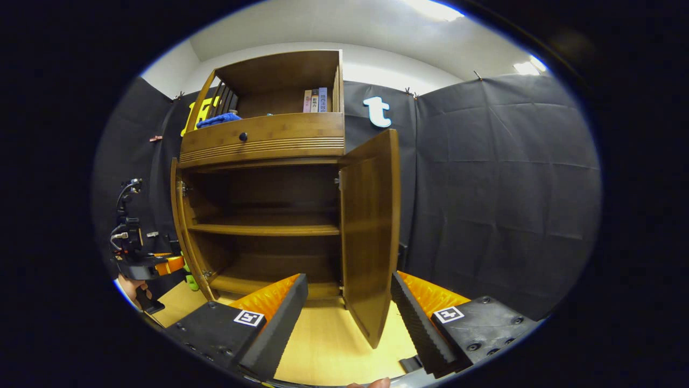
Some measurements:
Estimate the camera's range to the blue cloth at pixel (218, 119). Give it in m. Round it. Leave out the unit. 0.41
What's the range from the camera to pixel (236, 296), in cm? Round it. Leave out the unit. 53
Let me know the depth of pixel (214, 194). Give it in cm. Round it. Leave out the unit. 61
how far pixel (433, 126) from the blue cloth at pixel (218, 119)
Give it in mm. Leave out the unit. 1288
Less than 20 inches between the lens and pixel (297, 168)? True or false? False
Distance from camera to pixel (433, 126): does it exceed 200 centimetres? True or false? False
